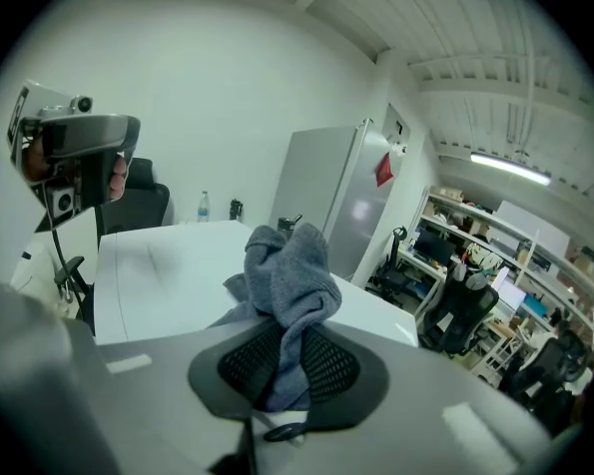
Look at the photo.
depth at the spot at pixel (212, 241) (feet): 0.8
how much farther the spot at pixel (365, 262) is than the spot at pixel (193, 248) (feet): 5.0
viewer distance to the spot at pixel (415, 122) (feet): 3.8
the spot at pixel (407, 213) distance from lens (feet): 7.1
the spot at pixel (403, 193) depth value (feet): 5.0
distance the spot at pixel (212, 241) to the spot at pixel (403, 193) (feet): 6.5
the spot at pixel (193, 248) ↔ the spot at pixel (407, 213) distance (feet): 9.2
